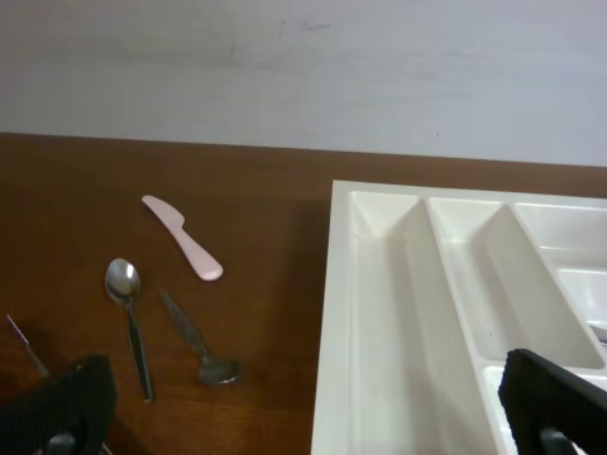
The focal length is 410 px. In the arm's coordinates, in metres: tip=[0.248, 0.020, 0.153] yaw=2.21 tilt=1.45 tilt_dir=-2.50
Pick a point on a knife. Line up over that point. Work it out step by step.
Knife: pixel (185, 238)
Where the gripper would land: below the picture
Error right in the picture ≈ -0.123 m
Error up in the picture ≈ 0.283 m
Picture right, in the arm's axes = (cos(yaw), sin(yaw)) = (cos(2.21), sin(2.21)) = (-0.597, 0.803)
Picture up, in the arm's axes = (-sin(yaw), cos(yaw)) = (-0.803, -0.597)
Move = error right × picture right + error up × picture up = -0.123 × (-0.597, 0.803) + 0.283 × (-0.803, -0.597) = (-0.154, -0.268) m
New position = tip + move = (0.248, 0.020) + (-0.154, -0.268) = (0.094, -0.248) m
Distance to move = √((-0.154)² + (-0.268)²) = 0.309 m
Lined up before moving (within 0.02 m)? 0.309 ≥ 0.02, so no
